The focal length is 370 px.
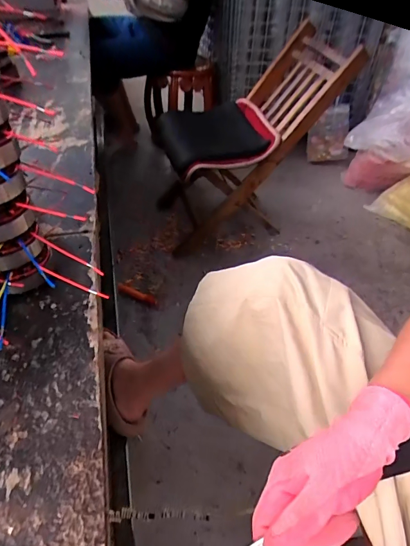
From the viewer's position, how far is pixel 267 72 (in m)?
1.23

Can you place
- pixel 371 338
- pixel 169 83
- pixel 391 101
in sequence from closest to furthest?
pixel 371 338 → pixel 391 101 → pixel 169 83

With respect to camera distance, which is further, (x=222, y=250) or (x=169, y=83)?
(x=169, y=83)

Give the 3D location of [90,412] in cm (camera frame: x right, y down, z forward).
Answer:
(-11.4, 13.9, 37.1)

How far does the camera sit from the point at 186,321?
2.179 ft

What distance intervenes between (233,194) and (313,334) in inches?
29.61

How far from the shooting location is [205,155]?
42.64 inches

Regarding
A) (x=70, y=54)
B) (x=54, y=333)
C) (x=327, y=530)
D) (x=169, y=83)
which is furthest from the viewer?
(x=169, y=83)

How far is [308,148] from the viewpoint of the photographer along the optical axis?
1.61 metres

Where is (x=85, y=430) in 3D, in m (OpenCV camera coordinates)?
(-0.115, 0.152, 0.360)

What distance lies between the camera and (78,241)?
558 millimetres

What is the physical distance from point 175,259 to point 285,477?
3.317 feet

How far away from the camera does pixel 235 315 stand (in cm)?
58.7

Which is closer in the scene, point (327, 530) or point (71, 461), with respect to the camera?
point (327, 530)

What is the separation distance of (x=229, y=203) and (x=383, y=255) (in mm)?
638

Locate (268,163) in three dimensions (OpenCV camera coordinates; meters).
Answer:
(0.191, -0.327, 1.109)

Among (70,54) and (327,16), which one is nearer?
(70,54)

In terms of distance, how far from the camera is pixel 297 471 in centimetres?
27.1

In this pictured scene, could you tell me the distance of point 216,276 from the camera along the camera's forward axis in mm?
667

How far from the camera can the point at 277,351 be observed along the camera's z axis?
0.55 metres

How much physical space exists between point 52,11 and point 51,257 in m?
1.59

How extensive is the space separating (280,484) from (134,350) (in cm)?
83.1

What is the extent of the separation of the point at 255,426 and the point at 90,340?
0.34 meters
